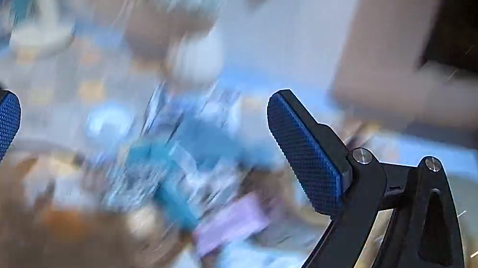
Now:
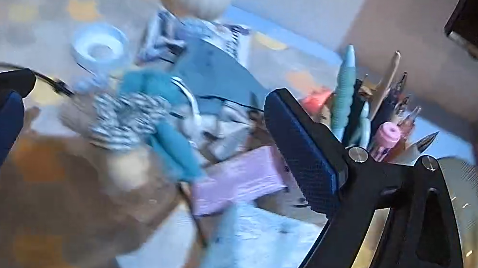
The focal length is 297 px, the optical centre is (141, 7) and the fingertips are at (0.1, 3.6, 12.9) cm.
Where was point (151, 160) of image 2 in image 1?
[157, 212]
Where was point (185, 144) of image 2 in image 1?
[186, 196]
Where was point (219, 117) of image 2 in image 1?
[213, 174]
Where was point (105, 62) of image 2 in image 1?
[114, 139]
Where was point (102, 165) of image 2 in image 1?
[115, 222]
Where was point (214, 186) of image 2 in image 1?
[211, 230]
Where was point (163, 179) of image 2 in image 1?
[167, 228]
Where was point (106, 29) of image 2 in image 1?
[113, 109]
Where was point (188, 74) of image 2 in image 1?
[185, 142]
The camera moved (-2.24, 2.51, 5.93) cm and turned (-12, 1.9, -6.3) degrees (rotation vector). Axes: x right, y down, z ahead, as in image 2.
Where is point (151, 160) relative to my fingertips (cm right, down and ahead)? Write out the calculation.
In image 1: (157, 212)
Lens distortion: too large to triangulate
Depth by eye ≈ 21.5 cm
Right of the camera ≈ 0.8 cm
Down from the camera ≈ 12.3 cm
Offset = (right, down, depth) − fingertips = (0.8, 12.3, 21.5) − (0.1, 3.6, 12.9) = (0.7, 8.7, 8.6) cm
Between the fingers? no
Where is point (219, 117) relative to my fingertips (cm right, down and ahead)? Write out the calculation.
In image 1: (213, 174)
Lens distortion: significant, but it mostly cancels in the depth
With the camera's turn undone = (213, 174) rotated by (12, -1.9, 6.3) degrees = (183, 105)
Shift in x = 183 − 219 = -36 px
Pixels from centre = 183 − 141 = 42 px
Depth = (focal length × move right − pixels from centre × move ahead) ÷ shift = (297 × (-2.24) − 42 × 5.93) ÷ (-36) = (-665.28 − 249.06) ÷ (-36) = -914.34 ÷ (-36) = 25.4 cm
Right of the camera ≈ 7.2 cm
Down from the camera ≈ 10.1 cm
Offset = (right, down, depth) − fingertips = (7.2, 10.1, 25.4) − (0.1, 3.6, 12.9) = (7.1, 6.5, 12.5) cm
Between the fingers? no
